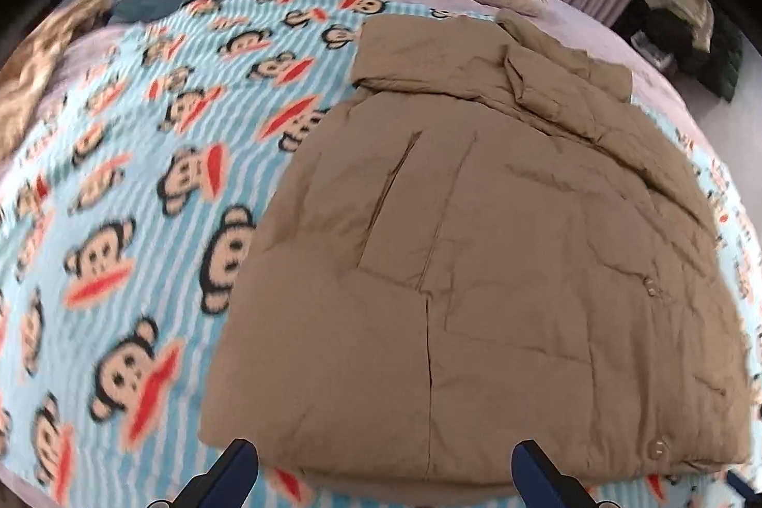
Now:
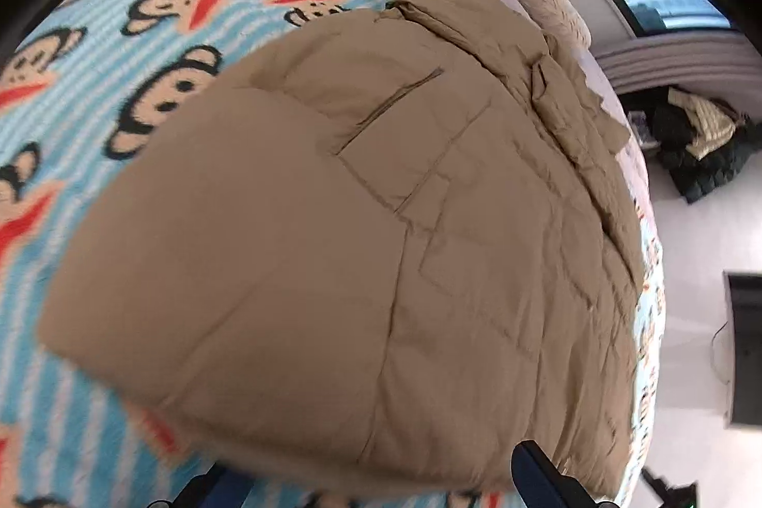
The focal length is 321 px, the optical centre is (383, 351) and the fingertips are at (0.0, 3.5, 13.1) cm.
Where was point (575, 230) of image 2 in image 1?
[600, 216]
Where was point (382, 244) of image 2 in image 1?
[409, 323]
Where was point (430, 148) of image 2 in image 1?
[428, 221]
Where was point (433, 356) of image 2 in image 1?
[472, 390]
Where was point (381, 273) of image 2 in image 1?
[412, 346]
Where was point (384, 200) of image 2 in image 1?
[404, 283]
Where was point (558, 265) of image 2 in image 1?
[588, 262]
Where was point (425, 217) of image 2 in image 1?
[441, 282]
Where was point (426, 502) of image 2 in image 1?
[505, 505]
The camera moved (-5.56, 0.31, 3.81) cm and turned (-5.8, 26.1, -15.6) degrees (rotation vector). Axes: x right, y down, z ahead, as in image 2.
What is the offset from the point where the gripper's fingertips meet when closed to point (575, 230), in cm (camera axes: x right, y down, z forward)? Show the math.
In image 1: (600, 216)
Lens distortion: too large to triangulate
Depth by eye ≈ 22.3 cm
Right of the camera ≈ 16.3 cm
Down from the camera ≈ -10.3 cm
Offset = (right, down, depth) - fingertips = (16.3, -10.3, 22.3) - (0.0, 3.5, 13.1) = (16.3, -13.8, 9.2) cm
Would closing now pinch that exact spot? no
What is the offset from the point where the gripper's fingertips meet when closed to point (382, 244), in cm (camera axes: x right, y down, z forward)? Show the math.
In image 1: (409, 323)
Lens distortion: small
Corrected for the turn = (409, 323) rotated by (5.8, -26.1, 15.6) degrees = (270, 274)
Disparity in x = 270 - 382 = -112 px
Pixels from centre = 270 - 383 = -113 px
Depth = (focal length * move right - pixels from centre * move ahead) / disparity = (321 * (-5.56) - (-113) * 3.81) / (-112) = (-1784.76 - (-430.53)) / (-112) = -1354.23 / (-112) = 12.1 cm
Right of the camera ≈ 0.0 cm
Down from the camera ≈ -4.2 cm
Offset = (right, down, depth) - fingertips = (0.0, -4.2, 12.1) - (0.0, 3.5, 13.1) = (0.0, -7.7, -1.0) cm
Would closing now pinch that exact spot? no
